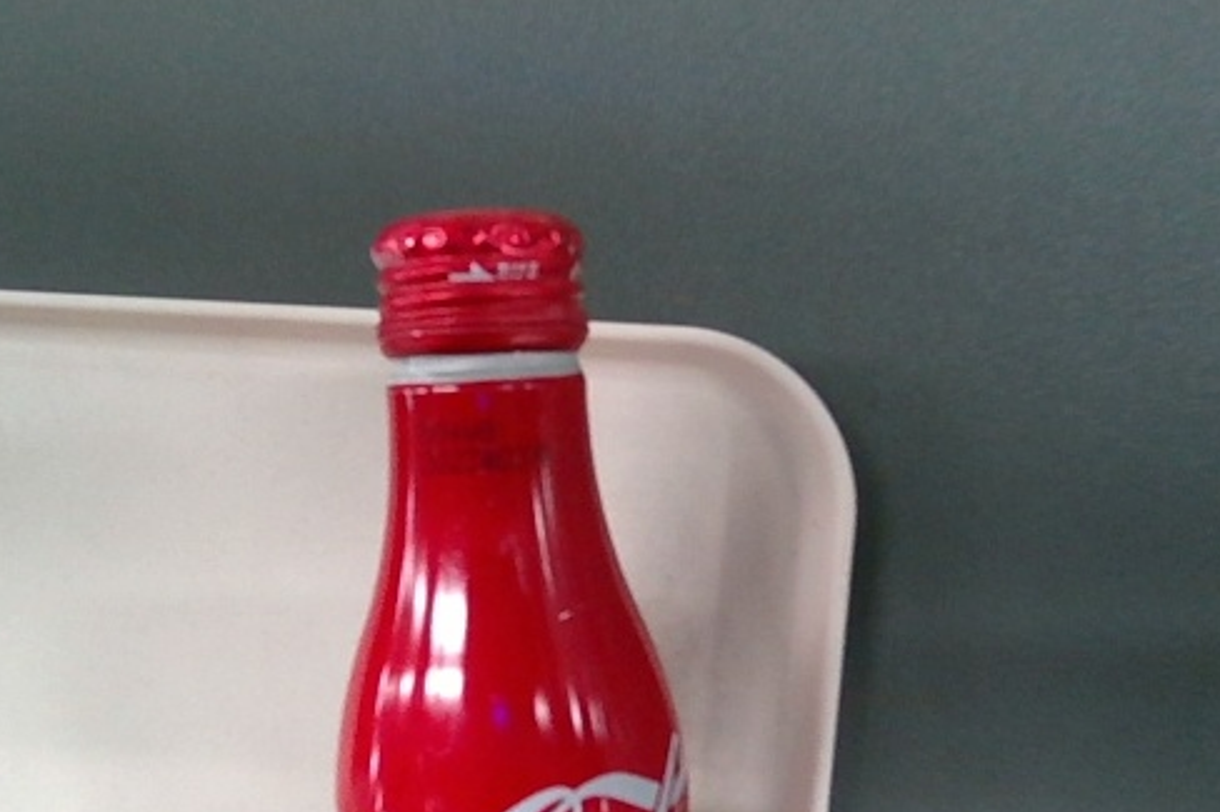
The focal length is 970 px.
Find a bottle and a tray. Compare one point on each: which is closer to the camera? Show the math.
Bottle: pixel (513, 783), depth ≈ 11.3 cm
Tray: pixel (73, 528), depth ≈ 22.4 cm
Depths: 11.3 < 22.4
Closer to the camera: bottle
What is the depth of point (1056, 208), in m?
0.195
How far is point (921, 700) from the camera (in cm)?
19.5
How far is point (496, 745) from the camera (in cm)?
11.4
